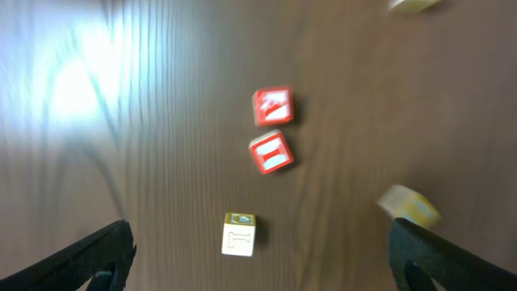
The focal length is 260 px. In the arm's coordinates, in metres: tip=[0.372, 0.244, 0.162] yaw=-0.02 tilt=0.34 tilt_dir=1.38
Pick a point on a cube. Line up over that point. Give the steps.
Cube: pixel (273, 110)
Spot straight below the gripper: (246, 162)
Gap right in the image ≈ 0.023 m
Gap up in the image ≈ 0.051 m
Image right, in the arm's axes = (cos(yaw), sin(yaw)) = (cos(-0.02), sin(-0.02)) = (1.000, -0.020)
Image up, in the arm's axes = (-sin(yaw), cos(yaw)) = (0.020, 1.000)
Move = gap right × image right + gap up × image up = 0.023 × (1.000, -0.020) + 0.051 × (0.020, 1.000) = (0.024, 0.051) m
Goal = tip + move = (0.372, 0.244) + (0.024, 0.051) = (0.396, 0.295) m
Distance to move = √(0.024² + 0.051²) = 0.056 m
Lined up before the move (within 0.02 m)? 0.056 ≥ 0.02, so no
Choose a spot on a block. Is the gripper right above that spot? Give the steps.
Block: pixel (239, 222)
Spot straight below the gripper: (246, 162)
Gap right in the image ≈ -0.008 m
Gap up in the image ≈ -0.056 m
Image right, in the arm's axes = (cos(yaw), sin(yaw)) = (cos(-0.02), sin(-0.02)) = (1.000, -0.020)
Image up, in the arm's axes = (-sin(yaw), cos(yaw)) = (0.020, 1.000)
Move = gap right × image right + gap up × image up = -0.008 × (1.000, -0.020) + (-0.056) × (0.020, 1.000) = (-0.009, -0.056) m
Goal = tip + move = (0.372, 0.244) + (-0.009, -0.056) = (0.363, 0.188) m
Distance to move = √((-0.009)² + (-0.056)²) = 0.057 m
Lined up (within 0.02 m)? 0.057 ≥ 0.02, so no
